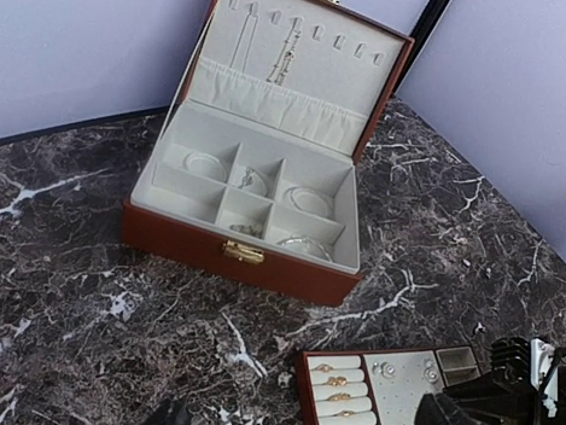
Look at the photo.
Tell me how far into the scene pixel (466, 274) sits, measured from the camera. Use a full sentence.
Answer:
Seen from the camera, pixel (466, 274) lies at a depth of 53.8 cm.
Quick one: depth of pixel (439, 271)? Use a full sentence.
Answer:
The distance between the lens and pixel (439, 271) is 52.3 cm.
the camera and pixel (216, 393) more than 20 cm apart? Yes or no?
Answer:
yes
